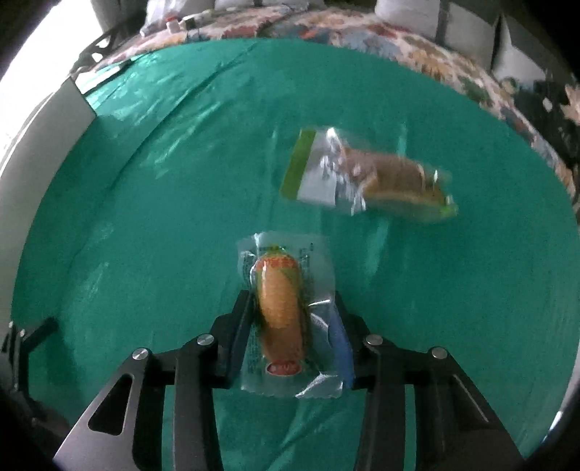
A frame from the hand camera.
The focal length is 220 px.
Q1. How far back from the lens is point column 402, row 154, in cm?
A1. 16 centimetres.

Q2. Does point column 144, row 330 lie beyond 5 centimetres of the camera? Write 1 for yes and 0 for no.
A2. 1

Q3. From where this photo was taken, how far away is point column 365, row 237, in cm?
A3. 14 centimetres.

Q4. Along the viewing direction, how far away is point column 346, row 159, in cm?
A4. 15 centimetres.

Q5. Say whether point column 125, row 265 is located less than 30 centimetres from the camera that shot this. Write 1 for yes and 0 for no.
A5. 1

